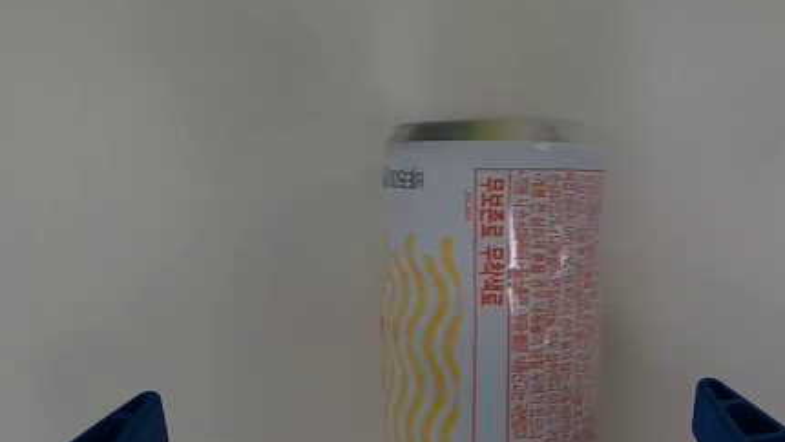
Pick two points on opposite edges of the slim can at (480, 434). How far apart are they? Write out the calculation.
True size ≈ 4.8 cm
Endpoints: (384, 434), (597, 434)
Size in the image = 597 - 384 = 213 px
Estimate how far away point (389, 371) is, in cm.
16.1
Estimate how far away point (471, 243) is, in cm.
14.6
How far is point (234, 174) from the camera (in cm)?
20.9
